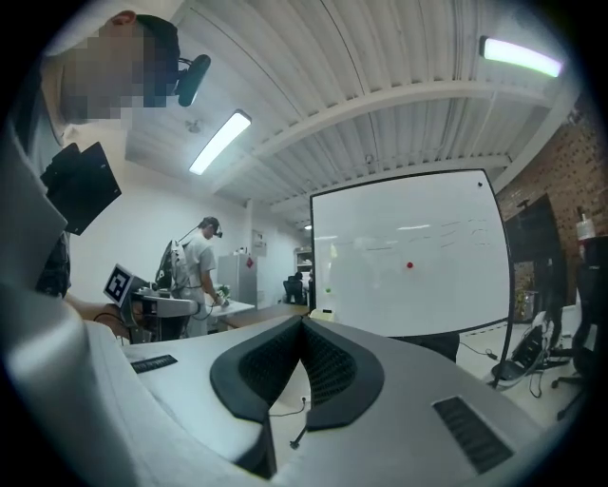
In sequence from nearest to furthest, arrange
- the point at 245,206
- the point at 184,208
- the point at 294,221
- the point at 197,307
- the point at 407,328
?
the point at 197,307 → the point at 407,328 → the point at 184,208 → the point at 245,206 → the point at 294,221

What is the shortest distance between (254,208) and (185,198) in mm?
1658

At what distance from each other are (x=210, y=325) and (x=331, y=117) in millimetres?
3833

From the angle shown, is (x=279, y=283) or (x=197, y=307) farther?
(x=279, y=283)

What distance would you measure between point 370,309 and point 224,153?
9.256 feet

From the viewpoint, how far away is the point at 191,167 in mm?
1621

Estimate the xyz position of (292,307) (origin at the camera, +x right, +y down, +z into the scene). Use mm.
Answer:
(-142, 928, 1948)

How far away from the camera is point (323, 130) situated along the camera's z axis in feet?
5.678

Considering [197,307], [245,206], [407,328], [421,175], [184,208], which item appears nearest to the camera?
[197,307]

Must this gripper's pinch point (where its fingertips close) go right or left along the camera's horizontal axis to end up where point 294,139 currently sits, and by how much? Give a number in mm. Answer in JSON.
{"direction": "left", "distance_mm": 87}

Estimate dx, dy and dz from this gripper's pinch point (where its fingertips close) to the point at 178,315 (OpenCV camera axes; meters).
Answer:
(-0.214, 0.076, 0.086)

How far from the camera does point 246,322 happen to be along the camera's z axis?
49.41 inches

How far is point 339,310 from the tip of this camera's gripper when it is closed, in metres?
0.816

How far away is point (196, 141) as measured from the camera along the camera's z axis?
160.8 centimetres

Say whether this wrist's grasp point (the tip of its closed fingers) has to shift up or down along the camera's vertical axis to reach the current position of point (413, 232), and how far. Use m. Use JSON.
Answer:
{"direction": "up", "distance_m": 0.112}

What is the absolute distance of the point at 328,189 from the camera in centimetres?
315.2

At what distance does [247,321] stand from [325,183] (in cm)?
294.6

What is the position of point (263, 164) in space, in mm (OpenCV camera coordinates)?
(-642, -1320, 2180)

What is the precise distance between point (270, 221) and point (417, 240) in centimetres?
378.6

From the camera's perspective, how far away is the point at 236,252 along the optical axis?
2.716 metres

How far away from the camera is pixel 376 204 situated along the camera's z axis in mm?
815

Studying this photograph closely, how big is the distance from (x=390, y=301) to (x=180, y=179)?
3582 millimetres

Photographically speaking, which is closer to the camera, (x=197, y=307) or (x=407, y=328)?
(x=197, y=307)

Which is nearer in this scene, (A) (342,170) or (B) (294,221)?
(A) (342,170)

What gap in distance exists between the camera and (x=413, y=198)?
71.7cm

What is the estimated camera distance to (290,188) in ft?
10.722

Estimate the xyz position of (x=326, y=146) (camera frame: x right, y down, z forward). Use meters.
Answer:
(0.387, -1.543, 2.012)
